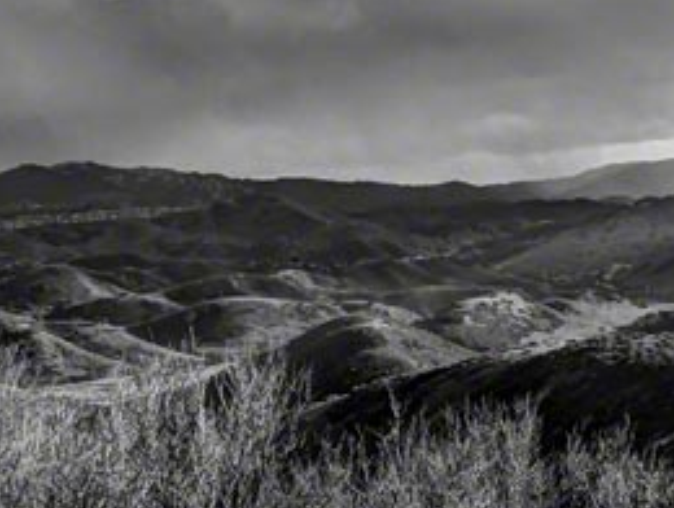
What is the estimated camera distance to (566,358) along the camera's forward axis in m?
63.6

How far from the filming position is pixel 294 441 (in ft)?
46.2

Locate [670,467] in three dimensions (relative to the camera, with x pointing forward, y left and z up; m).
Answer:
(38.09, -10.76, -6.97)

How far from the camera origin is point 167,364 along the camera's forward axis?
1502 cm

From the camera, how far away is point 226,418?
13.0m

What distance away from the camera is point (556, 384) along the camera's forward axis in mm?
60092

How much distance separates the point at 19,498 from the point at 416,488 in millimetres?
4403

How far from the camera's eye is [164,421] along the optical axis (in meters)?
13.1

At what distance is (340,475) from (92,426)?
4346 mm

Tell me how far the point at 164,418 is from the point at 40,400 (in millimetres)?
3612

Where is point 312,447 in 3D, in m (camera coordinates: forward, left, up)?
(58.32, 1.05, -9.19)

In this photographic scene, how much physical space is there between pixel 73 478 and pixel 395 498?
3.74 meters

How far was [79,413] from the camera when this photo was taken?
1642 cm

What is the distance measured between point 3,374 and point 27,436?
282cm

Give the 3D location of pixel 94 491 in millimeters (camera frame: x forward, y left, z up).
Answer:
(13258, 2491, -2492)

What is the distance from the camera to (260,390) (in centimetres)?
1355

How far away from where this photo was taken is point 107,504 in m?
13.2
